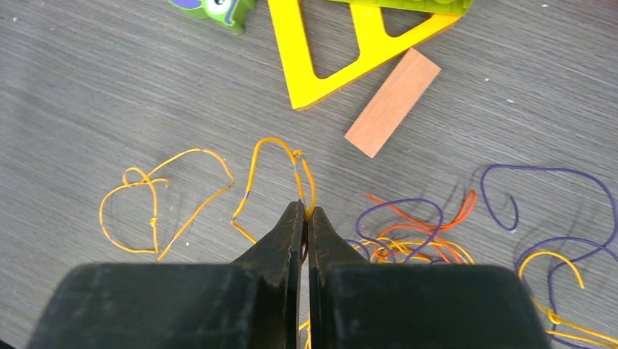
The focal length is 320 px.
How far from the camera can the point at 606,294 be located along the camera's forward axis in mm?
219

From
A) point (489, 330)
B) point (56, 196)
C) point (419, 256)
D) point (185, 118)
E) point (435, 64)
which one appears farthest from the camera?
point (56, 196)

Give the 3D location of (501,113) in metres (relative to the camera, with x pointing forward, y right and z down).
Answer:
(0.219, 0.134, -0.042)

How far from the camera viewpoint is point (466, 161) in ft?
0.74

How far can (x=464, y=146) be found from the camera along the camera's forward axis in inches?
8.86

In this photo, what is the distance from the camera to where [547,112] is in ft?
0.70

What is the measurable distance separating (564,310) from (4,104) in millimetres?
481

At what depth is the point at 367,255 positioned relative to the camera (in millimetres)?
242

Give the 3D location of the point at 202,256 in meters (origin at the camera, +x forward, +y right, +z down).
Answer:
(0.265, -0.088, 0.068)

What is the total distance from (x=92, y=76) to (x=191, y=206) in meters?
0.14

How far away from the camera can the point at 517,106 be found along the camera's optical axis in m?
0.22

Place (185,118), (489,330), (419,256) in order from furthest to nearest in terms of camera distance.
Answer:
(185,118), (419,256), (489,330)

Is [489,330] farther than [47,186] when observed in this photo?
No

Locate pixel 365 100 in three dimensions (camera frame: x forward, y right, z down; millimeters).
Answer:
(233, 41, -54)

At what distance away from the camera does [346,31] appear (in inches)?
9.08

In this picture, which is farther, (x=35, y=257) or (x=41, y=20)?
(x=35, y=257)

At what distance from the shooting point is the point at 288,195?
0.25m

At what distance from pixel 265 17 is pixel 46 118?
0.21m

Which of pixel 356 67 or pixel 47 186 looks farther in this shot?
pixel 47 186

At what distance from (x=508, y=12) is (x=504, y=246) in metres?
0.16

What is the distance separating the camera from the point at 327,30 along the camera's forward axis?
0.762ft
